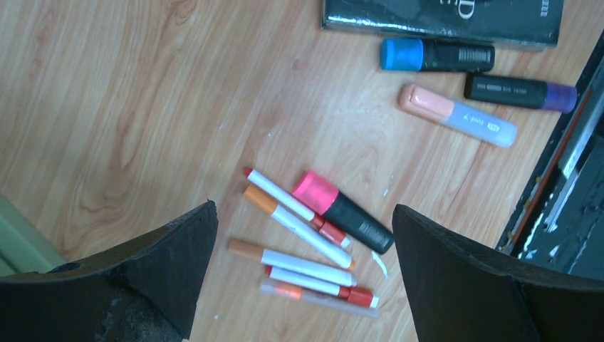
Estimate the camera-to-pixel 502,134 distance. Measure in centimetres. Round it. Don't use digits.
twenty-eight centimetres
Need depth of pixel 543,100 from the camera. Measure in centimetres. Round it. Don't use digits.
twenty-eight centimetres
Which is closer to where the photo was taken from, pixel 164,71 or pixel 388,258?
pixel 164,71
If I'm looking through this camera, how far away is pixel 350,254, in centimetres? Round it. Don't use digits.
twenty-nine centimetres
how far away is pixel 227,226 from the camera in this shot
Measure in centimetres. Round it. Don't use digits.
twenty-seven centimetres
